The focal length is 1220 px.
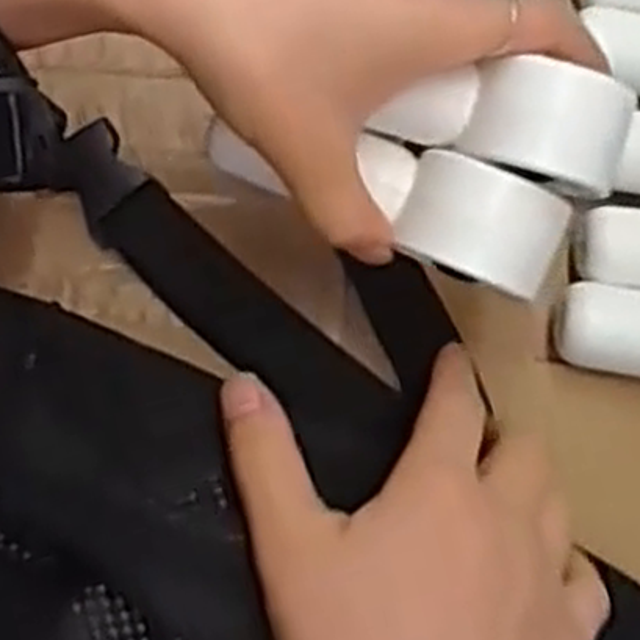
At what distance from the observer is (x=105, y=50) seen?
44.6cm

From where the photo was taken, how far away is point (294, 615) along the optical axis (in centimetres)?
31.2

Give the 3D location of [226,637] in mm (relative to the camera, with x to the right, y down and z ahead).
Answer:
(-25, 84, 334)

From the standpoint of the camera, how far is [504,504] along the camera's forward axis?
351mm

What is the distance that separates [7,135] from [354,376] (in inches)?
6.00

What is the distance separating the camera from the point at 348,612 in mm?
311

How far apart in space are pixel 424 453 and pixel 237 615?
0.222 feet

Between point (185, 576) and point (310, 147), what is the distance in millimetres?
122

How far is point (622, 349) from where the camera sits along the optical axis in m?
0.438

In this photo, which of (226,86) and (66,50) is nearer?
(226,86)

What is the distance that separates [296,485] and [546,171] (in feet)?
0.372

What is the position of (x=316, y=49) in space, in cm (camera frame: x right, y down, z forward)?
(-0.1, -7.4, 33.3)

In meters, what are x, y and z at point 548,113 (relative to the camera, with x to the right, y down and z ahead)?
(0.065, -0.059, 0.351)

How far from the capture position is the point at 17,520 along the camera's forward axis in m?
0.344

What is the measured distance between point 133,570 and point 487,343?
16.4 centimetres

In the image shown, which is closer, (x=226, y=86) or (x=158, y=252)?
(x=226, y=86)

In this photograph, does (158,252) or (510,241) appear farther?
(158,252)

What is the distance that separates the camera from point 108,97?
1.483 ft

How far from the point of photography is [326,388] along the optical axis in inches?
16.56

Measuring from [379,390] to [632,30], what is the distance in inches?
6.61

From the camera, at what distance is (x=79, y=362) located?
0.385 m
